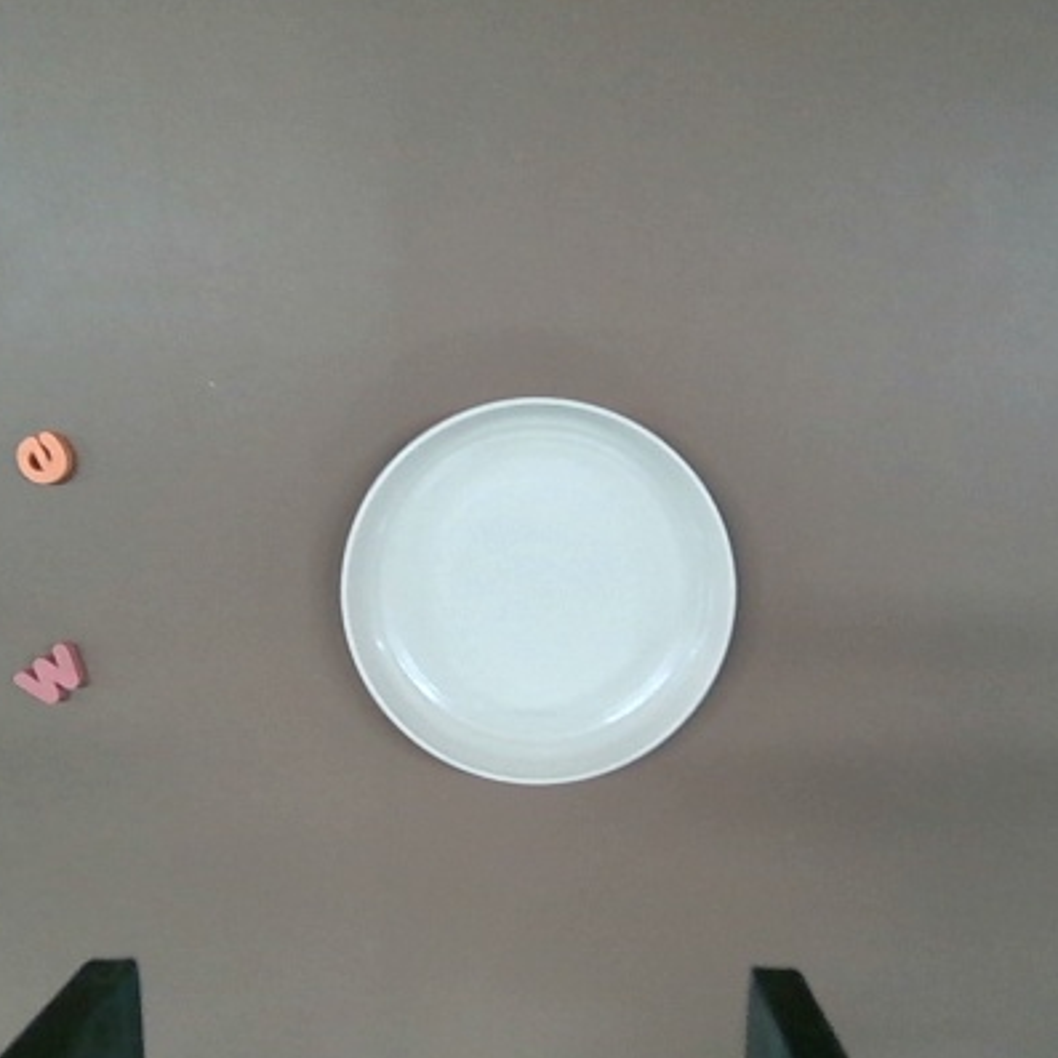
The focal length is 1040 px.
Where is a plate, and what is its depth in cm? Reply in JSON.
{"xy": [542, 558], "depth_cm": 53.4}
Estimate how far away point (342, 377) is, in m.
0.521
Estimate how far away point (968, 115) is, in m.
0.491
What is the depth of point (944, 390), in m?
0.518
